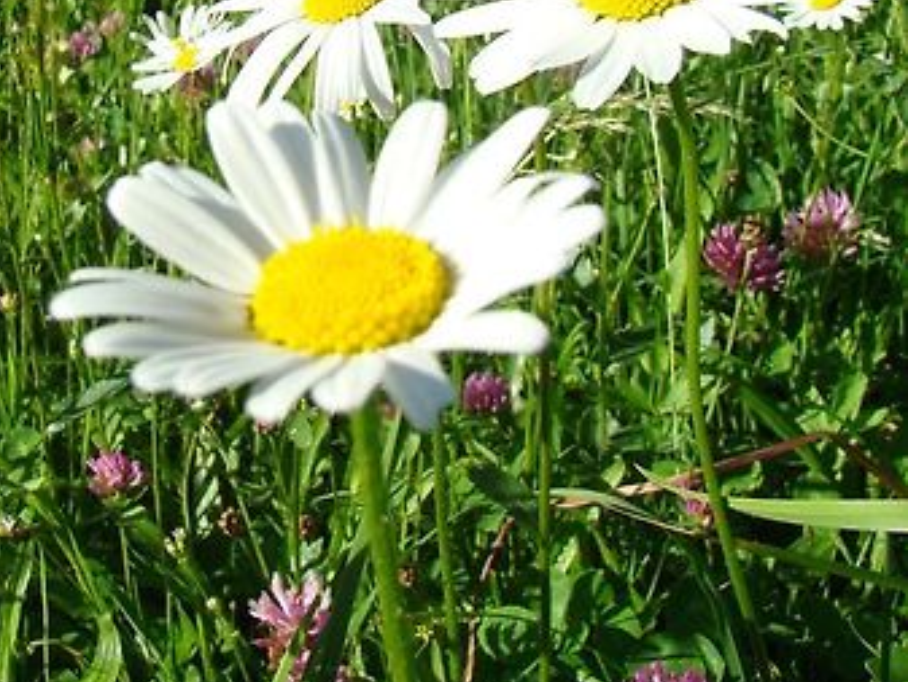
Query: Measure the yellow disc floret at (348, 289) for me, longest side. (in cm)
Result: I make the yellow disc floret at (348, 289) about 1.8 cm.
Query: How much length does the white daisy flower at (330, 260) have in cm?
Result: Around 5.0 cm, longest side.
